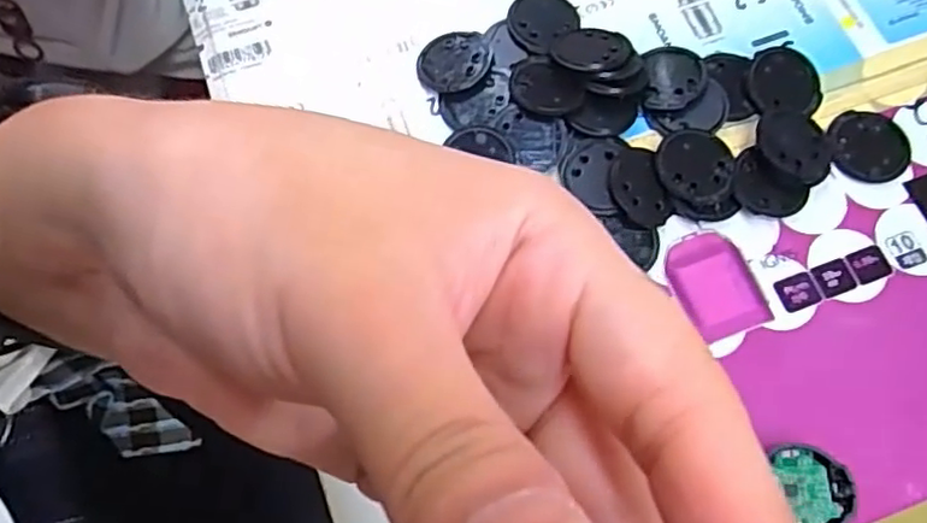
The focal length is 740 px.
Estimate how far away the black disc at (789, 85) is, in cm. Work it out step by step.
Opposite edges: (746, 80), (820, 81)
True size ≈ 2.9 cm
Size in the image = sqrt((820 - 746)^2 + (81 - 80)^2) = 74 px
Distance from the camera = focal length * true size / size in the image = 740 * 2.9 / 74 = 29.0 cm
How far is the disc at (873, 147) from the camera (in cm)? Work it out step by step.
Opposite edges: (829, 146), (910, 146)
True size ≈ 3.1 cm
Size in the image = 910 - 829 = 81 px
Distance from the camera = focal length * true size / size in the image = 740 * 3.1 / 81 = 28.3 cm
